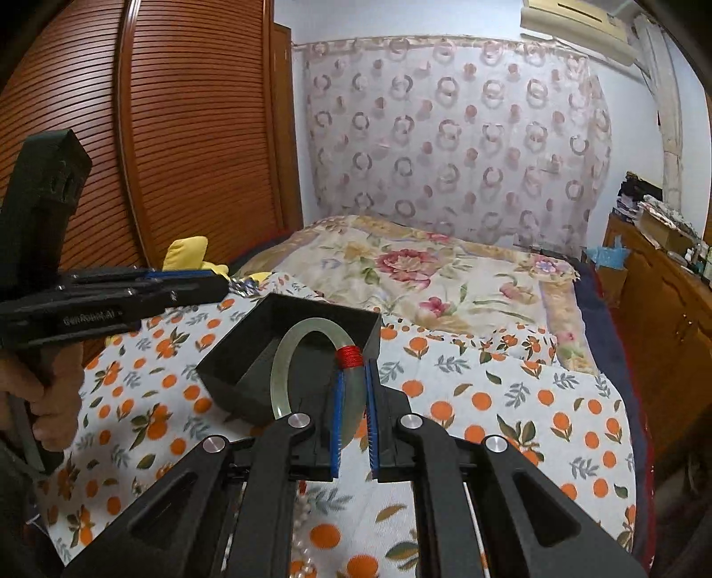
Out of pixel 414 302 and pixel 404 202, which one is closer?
pixel 414 302

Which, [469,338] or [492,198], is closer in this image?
[469,338]

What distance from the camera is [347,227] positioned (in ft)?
4.239

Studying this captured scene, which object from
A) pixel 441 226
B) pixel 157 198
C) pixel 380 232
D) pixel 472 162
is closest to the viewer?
pixel 157 198

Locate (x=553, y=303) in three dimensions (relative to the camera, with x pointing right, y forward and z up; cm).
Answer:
(71.4, 79.8, -1.0)

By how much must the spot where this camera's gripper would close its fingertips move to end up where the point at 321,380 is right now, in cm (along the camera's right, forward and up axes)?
(-3.4, 12.9, -4.2)

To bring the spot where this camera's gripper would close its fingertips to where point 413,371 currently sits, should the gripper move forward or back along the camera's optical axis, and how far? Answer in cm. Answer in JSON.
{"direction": "forward", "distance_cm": 13.8}

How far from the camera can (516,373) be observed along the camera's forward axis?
250mm

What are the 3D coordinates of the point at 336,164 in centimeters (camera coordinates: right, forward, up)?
(-14.2, 198.3, 107.7)

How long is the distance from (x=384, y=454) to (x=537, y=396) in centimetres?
24.1

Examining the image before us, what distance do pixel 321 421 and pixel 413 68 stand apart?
2.116 meters

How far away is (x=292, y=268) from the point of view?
3.178 ft

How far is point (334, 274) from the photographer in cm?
100.1

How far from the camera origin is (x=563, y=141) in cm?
117.5

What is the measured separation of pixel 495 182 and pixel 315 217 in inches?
59.20

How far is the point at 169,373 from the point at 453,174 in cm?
194.2

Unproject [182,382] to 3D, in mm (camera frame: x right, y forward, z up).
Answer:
(-194, 255, -93)

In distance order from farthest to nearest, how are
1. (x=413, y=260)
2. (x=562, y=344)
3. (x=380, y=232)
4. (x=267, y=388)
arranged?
(x=380, y=232) → (x=413, y=260) → (x=562, y=344) → (x=267, y=388)

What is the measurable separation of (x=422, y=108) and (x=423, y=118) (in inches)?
3.08

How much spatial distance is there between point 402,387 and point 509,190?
1.862 meters

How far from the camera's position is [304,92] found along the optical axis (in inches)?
67.66

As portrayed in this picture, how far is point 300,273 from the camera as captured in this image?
3.149 ft

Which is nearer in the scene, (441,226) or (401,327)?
(401,327)

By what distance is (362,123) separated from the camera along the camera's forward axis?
5.647 ft

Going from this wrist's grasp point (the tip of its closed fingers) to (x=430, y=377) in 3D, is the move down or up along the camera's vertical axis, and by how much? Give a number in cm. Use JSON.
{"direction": "down", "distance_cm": 4.1}

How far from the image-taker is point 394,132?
5.516 ft

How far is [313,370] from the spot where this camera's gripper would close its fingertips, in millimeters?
152
